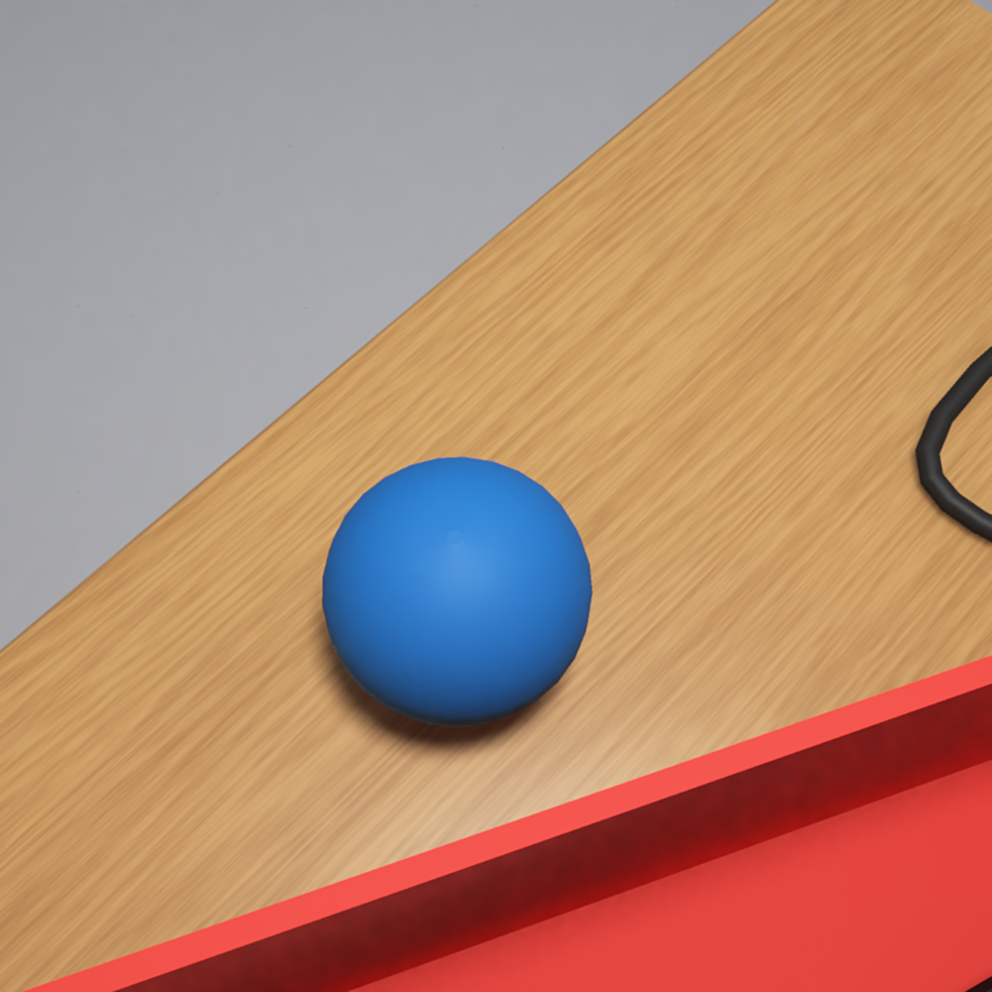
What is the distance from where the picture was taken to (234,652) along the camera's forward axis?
34.4cm

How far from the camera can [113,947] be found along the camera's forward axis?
312mm

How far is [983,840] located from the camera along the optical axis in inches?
12.64

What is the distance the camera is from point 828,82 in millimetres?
431

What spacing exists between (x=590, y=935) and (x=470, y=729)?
0.06 metres

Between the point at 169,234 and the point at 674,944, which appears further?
the point at 169,234

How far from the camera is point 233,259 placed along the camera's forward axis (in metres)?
1.30

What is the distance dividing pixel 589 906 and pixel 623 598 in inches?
3.26

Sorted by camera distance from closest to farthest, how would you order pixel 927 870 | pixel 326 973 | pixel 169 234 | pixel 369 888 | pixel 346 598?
pixel 369 888, pixel 326 973, pixel 346 598, pixel 927 870, pixel 169 234

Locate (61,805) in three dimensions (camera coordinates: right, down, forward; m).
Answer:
(-0.111, 0.079, 0.326)

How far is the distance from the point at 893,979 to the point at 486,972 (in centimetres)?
9.8

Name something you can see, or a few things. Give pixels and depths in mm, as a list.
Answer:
- ball [456, 591]: 283 mm

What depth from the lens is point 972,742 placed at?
283mm

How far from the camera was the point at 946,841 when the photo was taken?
0.32 m

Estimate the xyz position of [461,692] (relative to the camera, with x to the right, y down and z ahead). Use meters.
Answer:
(-0.008, 0.045, 0.291)

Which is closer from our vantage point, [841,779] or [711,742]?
[841,779]

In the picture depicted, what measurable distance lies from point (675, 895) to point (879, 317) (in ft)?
0.61

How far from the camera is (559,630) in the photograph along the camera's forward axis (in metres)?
0.29
